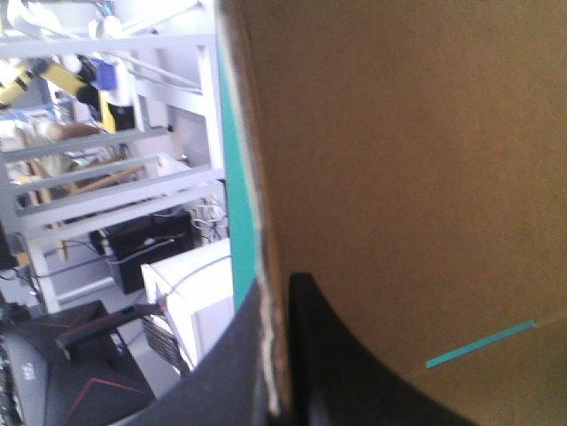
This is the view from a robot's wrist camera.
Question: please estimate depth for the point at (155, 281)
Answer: 1.75 m

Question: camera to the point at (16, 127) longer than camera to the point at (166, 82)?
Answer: Yes

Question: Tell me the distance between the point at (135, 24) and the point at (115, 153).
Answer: 1.57 m

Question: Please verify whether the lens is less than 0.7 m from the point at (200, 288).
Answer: No

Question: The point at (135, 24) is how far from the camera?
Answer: 2.31 m

